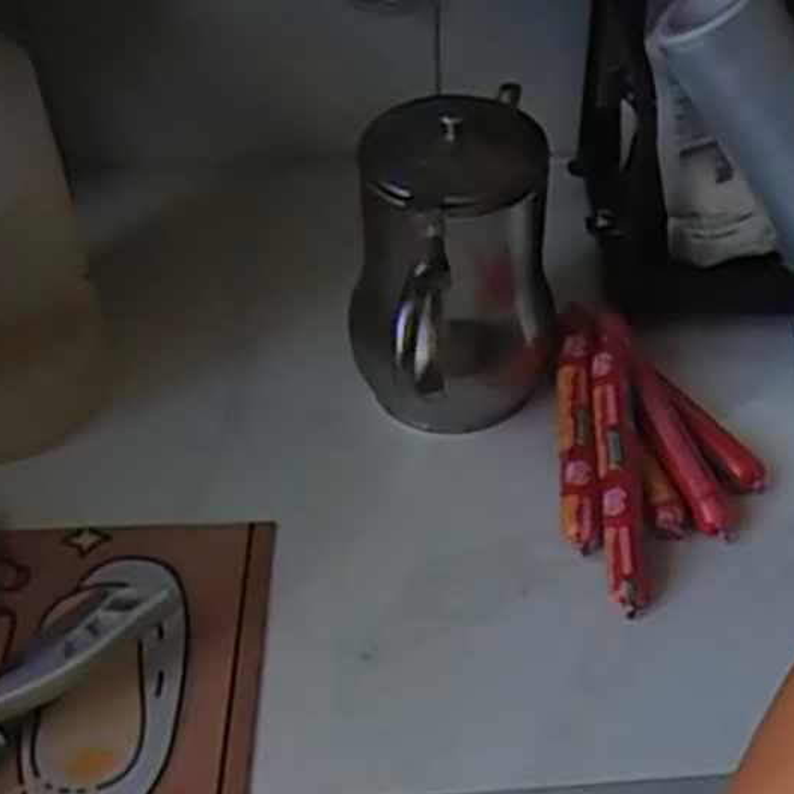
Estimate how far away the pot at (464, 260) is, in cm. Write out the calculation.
Opposite edges: (442, 94), (455, 433)
Real span ≈ 19.1 cm
Span in the image = √((455 − 442)² + (433 − 94)²) = 339 px
Focal length ≈ 1140 px
Distance = focal length × real span / span in the image = 1140 × 19.1 / 339 = 64.2 cm
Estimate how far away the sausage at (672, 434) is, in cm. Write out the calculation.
Opposite edges: (600, 310), (724, 535)
Real span ≈ 14.7 cm
Span in the image = √((724 − 600)² + (535 − 310)²) = 257 px
Distance = focal length × real span / span in the image = 1140 × 14.7 / 257 = 65.2 cm
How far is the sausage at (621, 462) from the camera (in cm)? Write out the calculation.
Opposite edges: (606, 308), (631, 616)
Real span ≈ 17.0 cm
Span in the image = √((631 − 606)² + (616 − 308)²) = 309 px
Distance = focal length × real span / span in the image = 1140 × 17.0 / 309 = 62.7 cm
